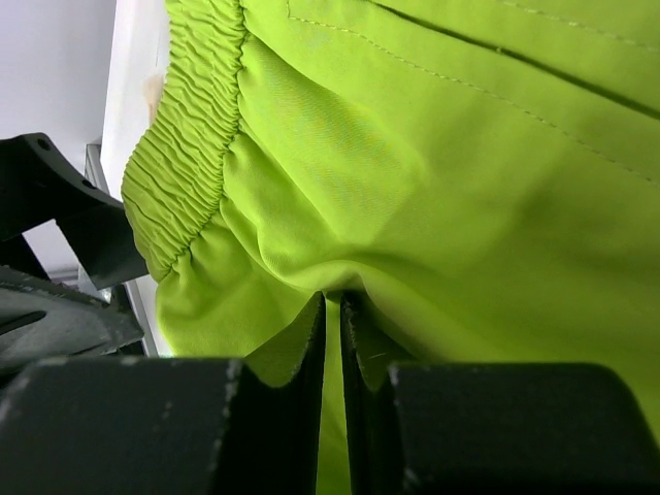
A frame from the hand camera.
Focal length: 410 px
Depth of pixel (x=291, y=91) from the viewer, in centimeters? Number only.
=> 12.6
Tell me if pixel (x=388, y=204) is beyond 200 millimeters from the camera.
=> no
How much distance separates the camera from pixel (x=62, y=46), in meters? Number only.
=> 0.434
